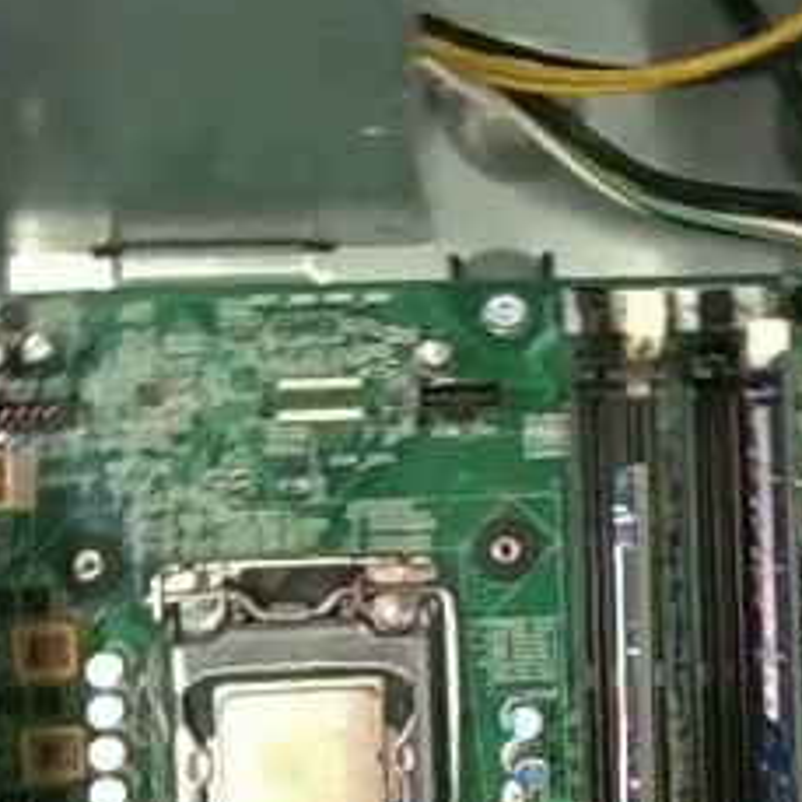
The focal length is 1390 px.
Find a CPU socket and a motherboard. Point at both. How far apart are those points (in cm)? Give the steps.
CPU socket: pixel (309, 660), depth ≈ 24.7 cm
Motherboard: pixel (215, 709), depth ≈ 24.7 cm
Gap across the image ≈ 1.9 cm
Depth gap = 24.7 − 24.7 = 0.0 cm
Total distance = √(gap across the image² + depth gap²) = √(1.9² + 0.0²) = 1.9 cm
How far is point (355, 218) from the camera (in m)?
0.241
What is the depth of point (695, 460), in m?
0.250
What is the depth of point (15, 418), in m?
0.247
